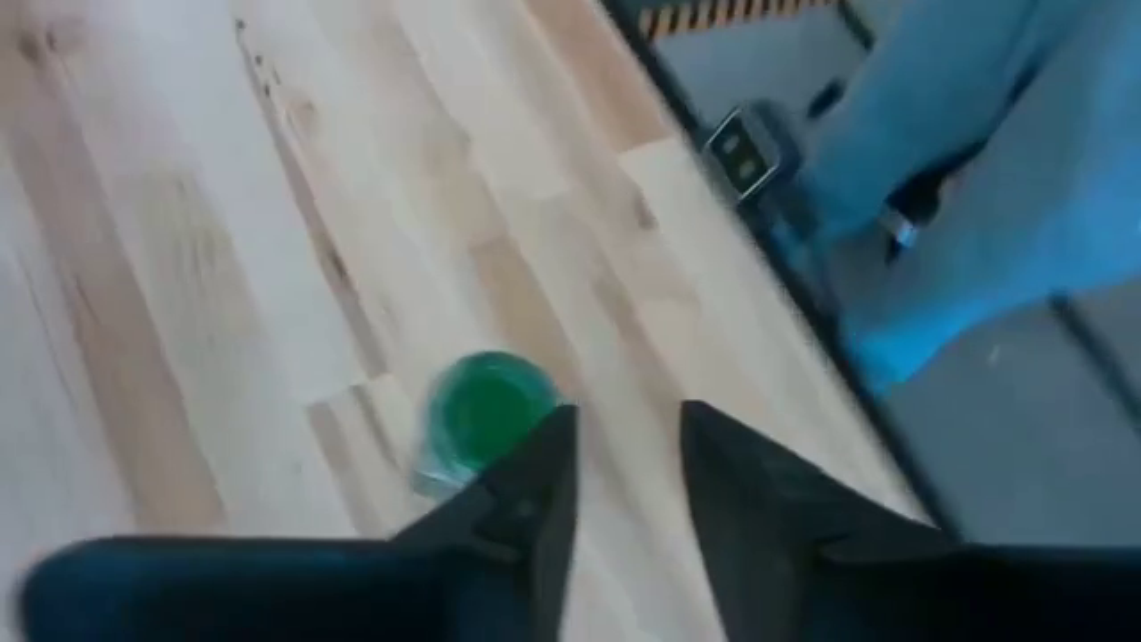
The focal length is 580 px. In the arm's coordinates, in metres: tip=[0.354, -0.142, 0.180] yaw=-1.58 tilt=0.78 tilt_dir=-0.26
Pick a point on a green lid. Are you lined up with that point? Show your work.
Green lid: pixel (496, 395)
Where the gripper would land if lowered vertically: (507, 512)
Gap right in the picture ≈ -0.017 m
Gap up in the picture ≈ 0.027 m
Picture right, in the arm's axes = (cos(yaw), sin(yaw)) = (cos(-1.58), sin(-1.58)) = (-0.009, -1.000)
Picture up, in the arm's axes = (-sin(yaw), cos(yaw)) = (1.000, -0.009)
Move = gap right × picture right + gap up × picture up = -0.017 × (-0.009, -1.000) + 0.027 × (1.000, -0.009) = (0.027, 0.017) m
New position = tip + move = (0.354, -0.142) + (0.027, 0.017) = (0.381, -0.125) m
Distance to move = √(0.027² + 0.017²) = 0.032 m
Lined up (within 0.02 m)? 0.032 ≥ 0.02, so no
